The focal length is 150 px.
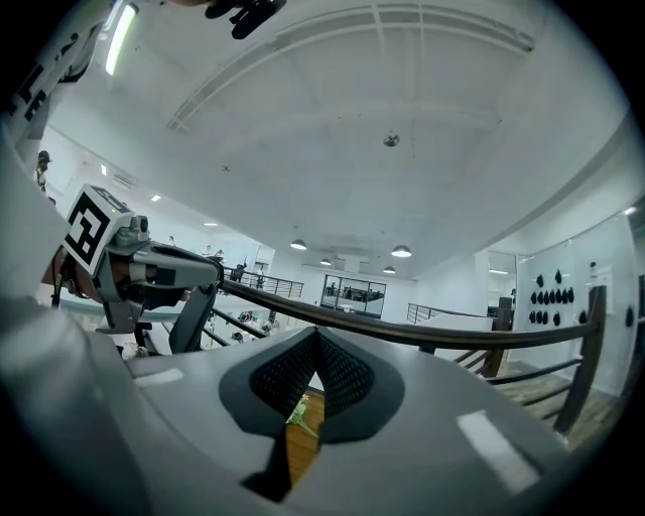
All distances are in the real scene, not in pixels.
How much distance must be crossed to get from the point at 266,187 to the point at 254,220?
1543 mm

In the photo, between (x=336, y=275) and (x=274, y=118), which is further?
(x=336, y=275)

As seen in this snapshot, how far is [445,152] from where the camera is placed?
1.844 meters

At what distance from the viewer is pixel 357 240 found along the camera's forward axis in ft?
17.018

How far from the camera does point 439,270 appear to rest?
362.7 centimetres

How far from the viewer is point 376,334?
0.546 meters

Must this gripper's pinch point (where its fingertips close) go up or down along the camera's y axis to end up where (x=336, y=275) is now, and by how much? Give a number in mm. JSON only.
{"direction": "down", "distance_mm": 929}

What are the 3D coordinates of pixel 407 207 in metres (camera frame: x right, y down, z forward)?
(2.103, -1.118, 3.294)

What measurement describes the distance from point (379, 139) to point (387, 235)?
9.871ft

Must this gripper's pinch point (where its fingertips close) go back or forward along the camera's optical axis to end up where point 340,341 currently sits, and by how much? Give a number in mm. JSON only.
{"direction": "back", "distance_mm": 18}

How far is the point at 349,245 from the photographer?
5616mm

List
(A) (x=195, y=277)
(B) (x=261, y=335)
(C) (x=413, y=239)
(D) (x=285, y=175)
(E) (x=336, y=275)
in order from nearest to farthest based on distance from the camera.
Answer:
(A) (x=195, y=277), (B) (x=261, y=335), (D) (x=285, y=175), (C) (x=413, y=239), (E) (x=336, y=275)

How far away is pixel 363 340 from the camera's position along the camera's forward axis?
0.281ft

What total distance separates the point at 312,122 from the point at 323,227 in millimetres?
3087

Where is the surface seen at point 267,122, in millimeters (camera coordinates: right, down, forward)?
(-873, -2184, 2001)

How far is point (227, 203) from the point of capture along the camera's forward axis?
12.503 ft

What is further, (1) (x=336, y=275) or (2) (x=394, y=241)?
(1) (x=336, y=275)

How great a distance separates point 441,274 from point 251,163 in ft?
17.817

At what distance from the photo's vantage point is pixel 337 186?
321.4 centimetres

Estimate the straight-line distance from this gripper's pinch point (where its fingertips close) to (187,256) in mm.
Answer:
188

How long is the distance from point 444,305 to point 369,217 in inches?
120.62

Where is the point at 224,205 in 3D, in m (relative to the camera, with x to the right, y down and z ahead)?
(-2.750, -1.393, 3.857)

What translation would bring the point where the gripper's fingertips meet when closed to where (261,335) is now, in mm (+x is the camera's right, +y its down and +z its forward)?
(-311, 390, 635)

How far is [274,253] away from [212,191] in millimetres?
3357

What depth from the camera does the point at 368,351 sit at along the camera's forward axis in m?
0.072

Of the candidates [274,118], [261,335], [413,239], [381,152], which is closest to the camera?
[261,335]
